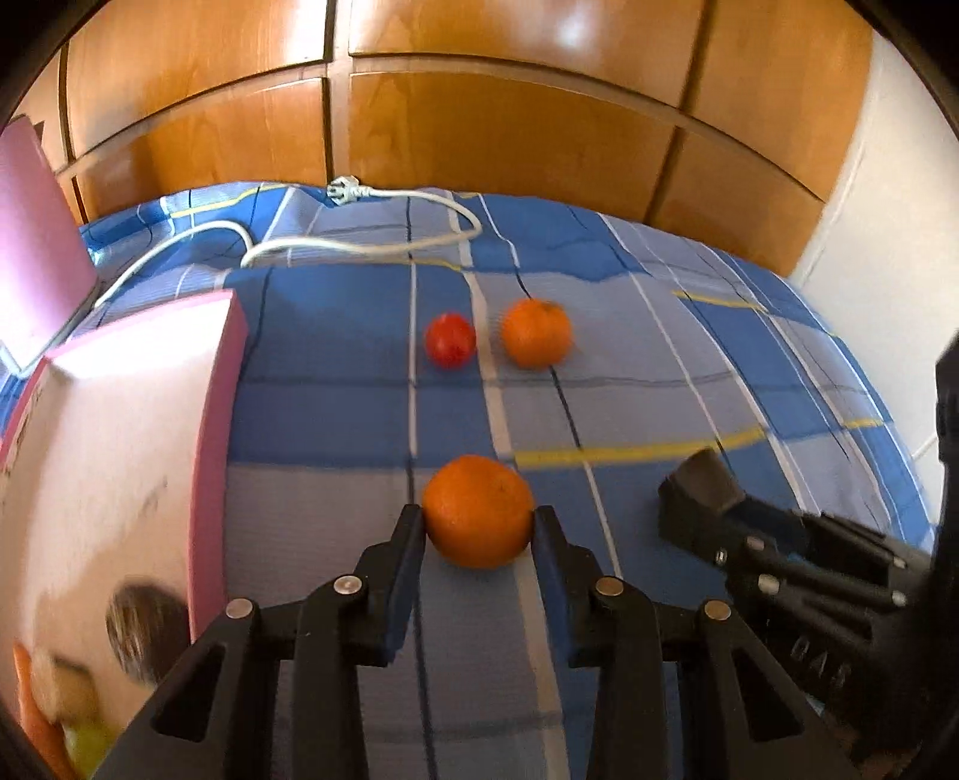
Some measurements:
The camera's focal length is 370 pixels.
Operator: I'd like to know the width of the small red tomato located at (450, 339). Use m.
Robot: That'd be about 0.025 m.
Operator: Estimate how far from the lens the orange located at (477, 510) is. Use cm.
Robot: It's roughly 10.4 cm from the lens.
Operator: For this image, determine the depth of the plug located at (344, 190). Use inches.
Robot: Roughly 11.9 in.
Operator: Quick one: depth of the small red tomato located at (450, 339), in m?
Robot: The small red tomato located at (450, 339) sits about 0.172 m away.
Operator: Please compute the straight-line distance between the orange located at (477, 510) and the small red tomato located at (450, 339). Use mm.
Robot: The distance is about 94 mm.
